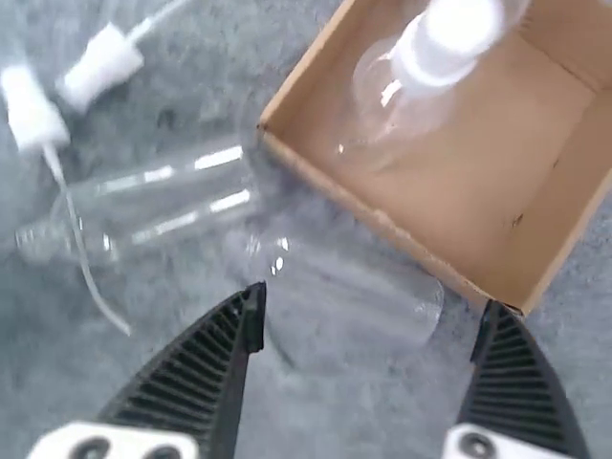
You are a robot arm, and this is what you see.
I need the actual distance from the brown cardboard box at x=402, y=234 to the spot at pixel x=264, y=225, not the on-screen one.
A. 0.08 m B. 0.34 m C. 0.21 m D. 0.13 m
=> A
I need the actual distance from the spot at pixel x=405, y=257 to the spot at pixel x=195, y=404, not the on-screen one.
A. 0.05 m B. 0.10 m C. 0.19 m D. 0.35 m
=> C
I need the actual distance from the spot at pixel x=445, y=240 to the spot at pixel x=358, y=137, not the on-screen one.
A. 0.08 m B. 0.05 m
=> A
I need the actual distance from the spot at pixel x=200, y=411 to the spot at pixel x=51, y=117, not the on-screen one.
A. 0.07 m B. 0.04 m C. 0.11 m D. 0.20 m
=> D
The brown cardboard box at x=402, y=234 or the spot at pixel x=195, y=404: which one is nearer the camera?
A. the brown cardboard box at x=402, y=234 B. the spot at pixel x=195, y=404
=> B
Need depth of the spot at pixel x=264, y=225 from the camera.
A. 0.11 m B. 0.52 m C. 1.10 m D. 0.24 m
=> D
